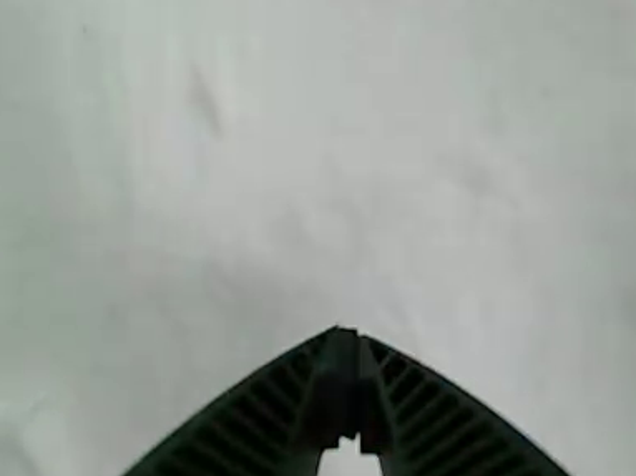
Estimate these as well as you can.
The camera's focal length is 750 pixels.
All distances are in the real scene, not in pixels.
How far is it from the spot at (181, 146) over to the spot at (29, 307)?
It's about 2.0 inches.

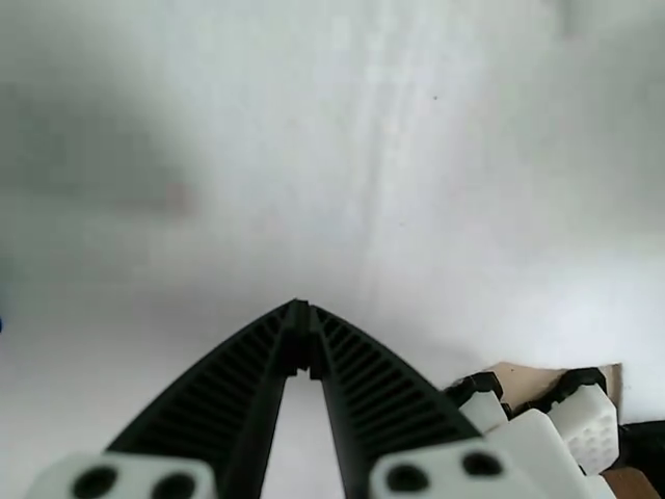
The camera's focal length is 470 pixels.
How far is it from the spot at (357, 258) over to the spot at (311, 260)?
It's about 0.6 inches.

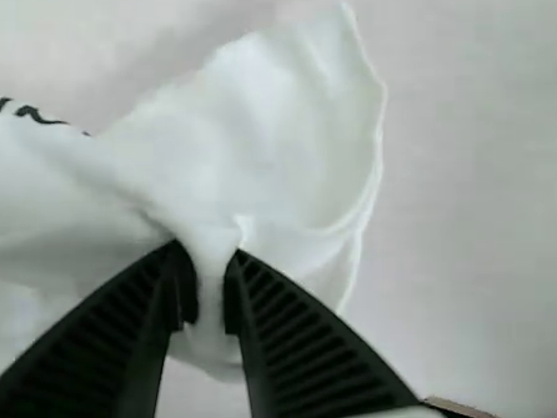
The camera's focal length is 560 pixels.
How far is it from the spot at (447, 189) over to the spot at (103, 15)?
It's about 5.2 inches.

